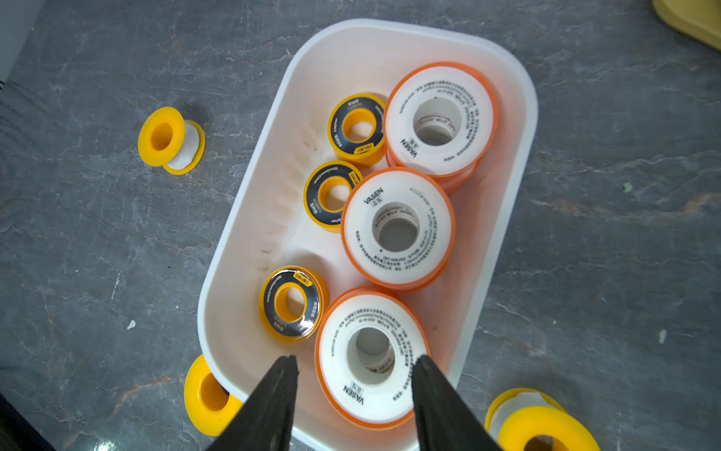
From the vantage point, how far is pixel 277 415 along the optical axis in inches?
2.97

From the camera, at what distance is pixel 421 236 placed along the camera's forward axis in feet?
0.522

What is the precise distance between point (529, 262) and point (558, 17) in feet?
0.631

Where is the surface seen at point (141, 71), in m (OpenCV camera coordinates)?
(-0.253, -0.170, 0.302)

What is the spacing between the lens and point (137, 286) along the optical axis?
0.852 feet

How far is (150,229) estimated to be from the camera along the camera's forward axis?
26.6 centimetres

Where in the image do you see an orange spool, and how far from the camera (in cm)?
(370, 357), 16.7 cm

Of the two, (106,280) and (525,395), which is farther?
(106,280)

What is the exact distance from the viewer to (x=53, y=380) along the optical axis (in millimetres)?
264

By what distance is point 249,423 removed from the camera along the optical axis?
0.063m

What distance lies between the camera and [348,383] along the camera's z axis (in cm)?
15.4

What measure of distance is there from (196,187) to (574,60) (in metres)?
0.357

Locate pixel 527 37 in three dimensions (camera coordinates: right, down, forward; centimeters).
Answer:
(14.9, -14.8, 21.4)

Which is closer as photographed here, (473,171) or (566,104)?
(473,171)

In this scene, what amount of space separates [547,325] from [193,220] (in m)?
0.320

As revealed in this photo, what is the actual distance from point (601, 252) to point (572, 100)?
4.39 inches

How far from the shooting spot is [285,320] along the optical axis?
0.656 feet

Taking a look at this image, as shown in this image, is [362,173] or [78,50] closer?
[362,173]

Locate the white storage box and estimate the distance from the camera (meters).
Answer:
(350, 62), 0.194 meters
